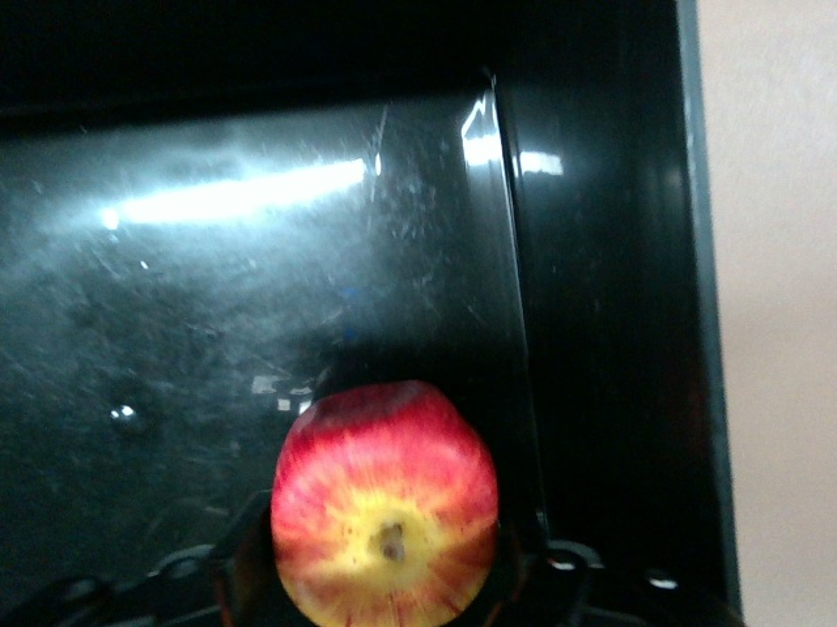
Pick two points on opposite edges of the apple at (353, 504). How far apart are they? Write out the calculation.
True size ≈ 5.8 cm
Opposite edges: (271, 504), (497, 504)
Size in the image = 497 - 271 = 226 px
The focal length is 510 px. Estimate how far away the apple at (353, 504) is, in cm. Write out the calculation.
Distance = focal length * true size / size in the image = 510 * 5.8 / 226 = 13.1 cm
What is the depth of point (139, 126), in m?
0.17
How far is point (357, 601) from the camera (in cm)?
12.4
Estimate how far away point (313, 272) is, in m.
0.18
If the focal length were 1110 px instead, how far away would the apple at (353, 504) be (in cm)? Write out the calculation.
Distance = focal length * true size / size in the image = 1110 * 5.8 / 226 = 28.5 cm
